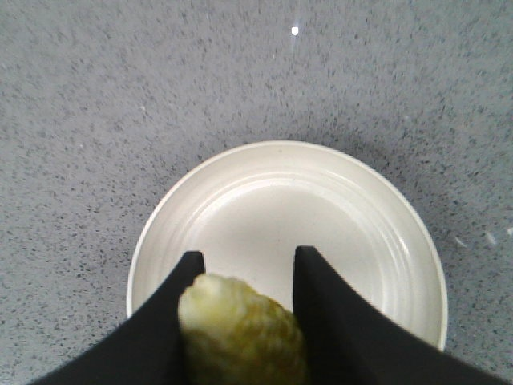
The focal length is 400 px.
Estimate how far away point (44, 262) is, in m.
0.30
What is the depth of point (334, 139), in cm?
29.4
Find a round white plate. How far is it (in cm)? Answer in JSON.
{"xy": [262, 200], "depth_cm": 28.1}
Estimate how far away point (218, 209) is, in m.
0.28
